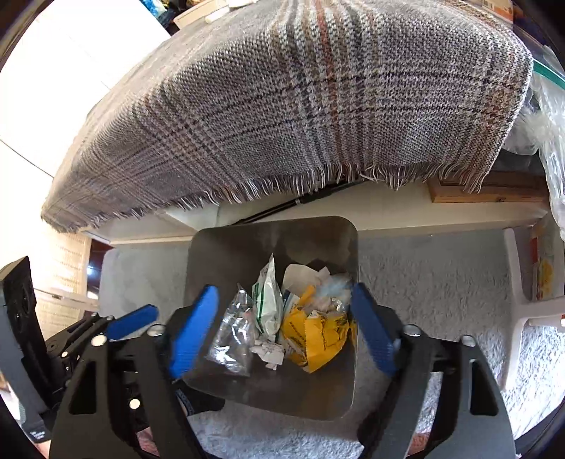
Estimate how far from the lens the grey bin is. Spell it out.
two hundred seventy-nine millimetres
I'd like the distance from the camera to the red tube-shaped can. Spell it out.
not in view
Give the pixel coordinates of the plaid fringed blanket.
column 317, row 99
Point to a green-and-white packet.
column 268, row 303
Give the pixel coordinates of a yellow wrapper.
column 317, row 335
